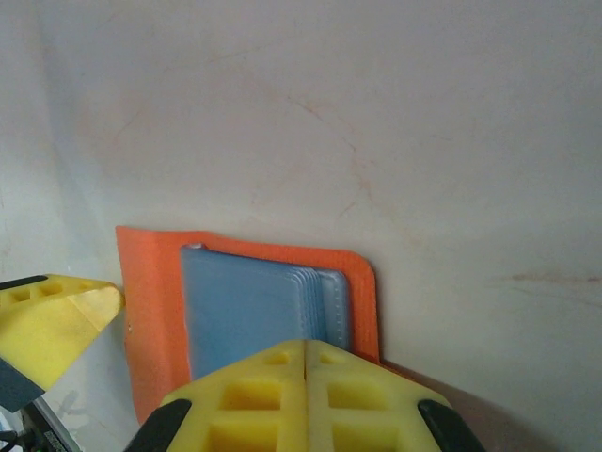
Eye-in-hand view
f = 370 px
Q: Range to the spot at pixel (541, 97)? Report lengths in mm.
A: 65 millimetres
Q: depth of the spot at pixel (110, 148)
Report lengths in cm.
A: 17.8 centimetres
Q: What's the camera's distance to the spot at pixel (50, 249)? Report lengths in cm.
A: 26.9 centimetres
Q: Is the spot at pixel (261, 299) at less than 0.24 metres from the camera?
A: yes
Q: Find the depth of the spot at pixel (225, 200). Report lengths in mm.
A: 127 millimetres
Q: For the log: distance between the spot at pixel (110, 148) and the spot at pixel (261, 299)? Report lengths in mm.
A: 124 millimetres
